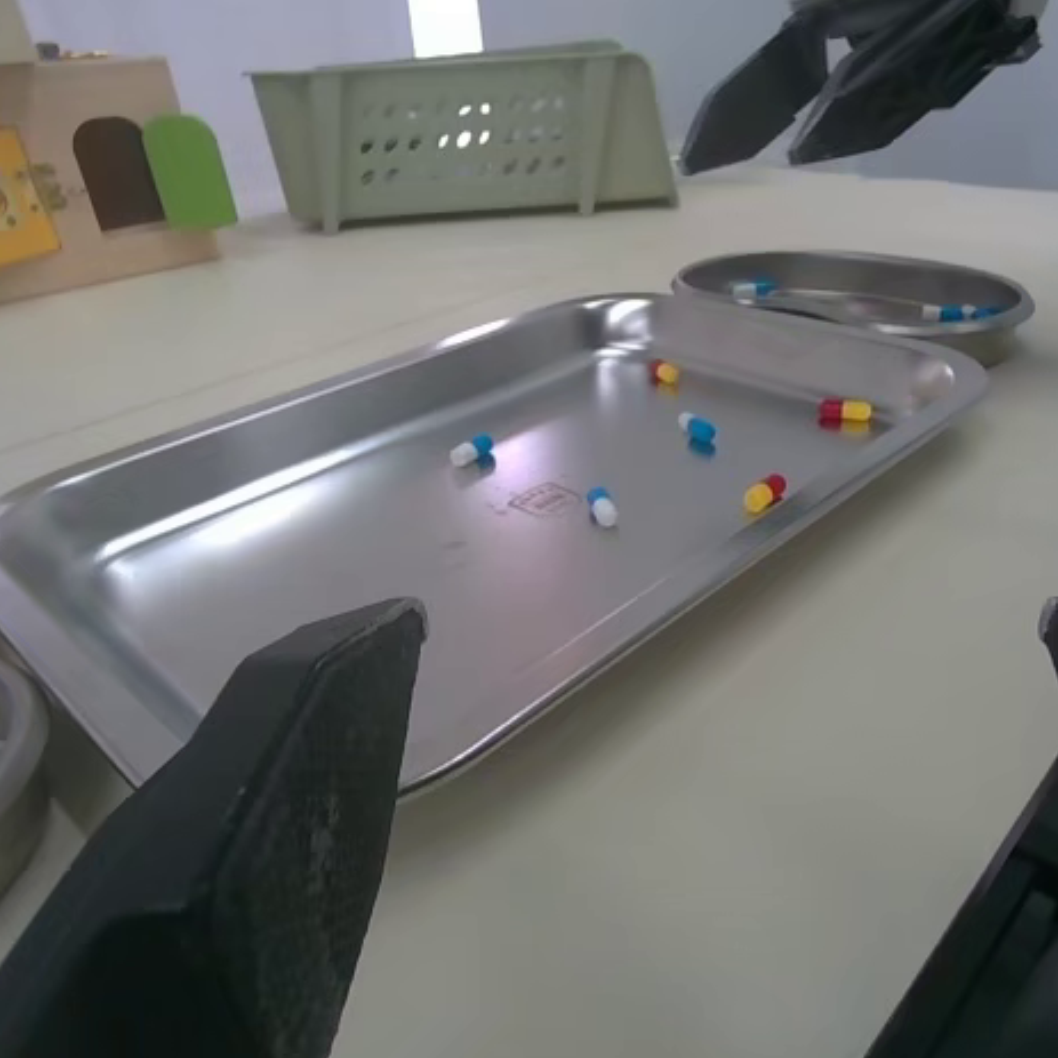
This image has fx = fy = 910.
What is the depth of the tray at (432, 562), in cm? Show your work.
Physical size: about 29.9 cm
Edges: (55, 694), (981, 372)
Size in pixels = sqrt((981 - 55)^2 + (694 - 372)^2) = 980 px
Depth = focal length * physical size / size in pixels = 910 * 29.9 / 980 = 27.8 cm
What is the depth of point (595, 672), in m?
0.192
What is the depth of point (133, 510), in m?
0.293
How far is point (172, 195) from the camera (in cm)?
63.5
